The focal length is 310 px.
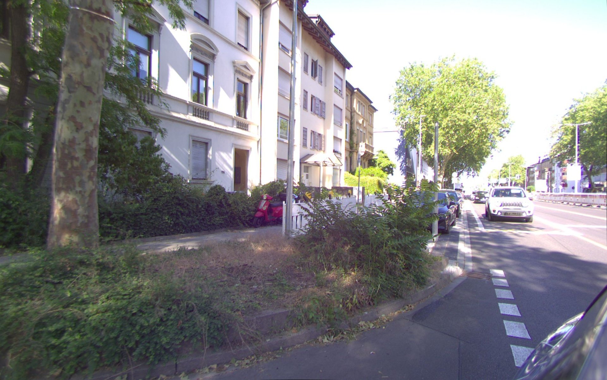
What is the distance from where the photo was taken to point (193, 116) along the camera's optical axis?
1459cm

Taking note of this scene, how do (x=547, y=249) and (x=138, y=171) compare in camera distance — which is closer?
(x=547, y=249)

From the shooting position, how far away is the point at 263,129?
19.4 meters

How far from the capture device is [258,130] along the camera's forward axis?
19292 millimetres

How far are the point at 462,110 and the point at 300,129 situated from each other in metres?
27.0

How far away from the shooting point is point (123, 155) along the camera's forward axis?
8.44 m

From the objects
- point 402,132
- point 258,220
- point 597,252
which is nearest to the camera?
point 597,252

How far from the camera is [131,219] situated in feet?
25.5

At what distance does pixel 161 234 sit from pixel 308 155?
17.1 m

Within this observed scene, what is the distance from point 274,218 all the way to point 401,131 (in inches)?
2139

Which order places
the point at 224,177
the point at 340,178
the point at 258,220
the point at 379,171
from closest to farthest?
the point at 258,220
the point at 224,177
the point at 340,178
the point at 379,171

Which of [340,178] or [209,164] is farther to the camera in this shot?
[340,178]

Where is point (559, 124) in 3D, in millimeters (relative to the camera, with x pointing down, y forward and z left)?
(-12933, 68318, -56670)

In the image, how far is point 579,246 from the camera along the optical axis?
832cm

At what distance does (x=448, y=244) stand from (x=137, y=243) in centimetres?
809

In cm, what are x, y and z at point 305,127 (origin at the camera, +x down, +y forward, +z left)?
(-445, 2456, -45)

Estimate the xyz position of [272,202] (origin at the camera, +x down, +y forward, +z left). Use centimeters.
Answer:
(57, 1157, 97)

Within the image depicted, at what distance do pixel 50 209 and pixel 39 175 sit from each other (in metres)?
2.22

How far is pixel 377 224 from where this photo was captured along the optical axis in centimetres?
470

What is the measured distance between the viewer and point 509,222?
13951 millimetres

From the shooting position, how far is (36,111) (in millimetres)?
9131

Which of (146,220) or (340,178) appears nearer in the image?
(146,220)

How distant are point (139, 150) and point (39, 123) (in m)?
3.22
